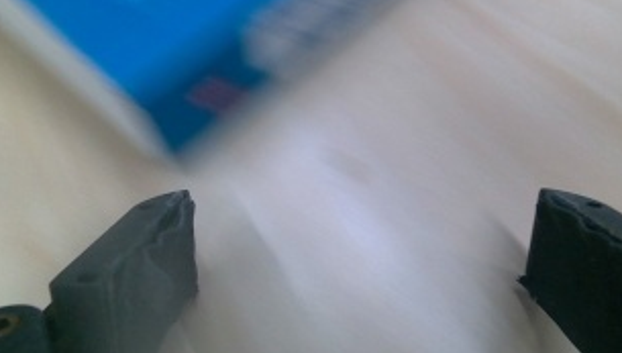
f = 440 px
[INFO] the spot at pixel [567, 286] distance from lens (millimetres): 77
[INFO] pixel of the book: [166, 39]
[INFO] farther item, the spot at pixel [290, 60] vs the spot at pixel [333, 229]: spot at pixel [290, 60]
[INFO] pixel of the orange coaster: Not visible.
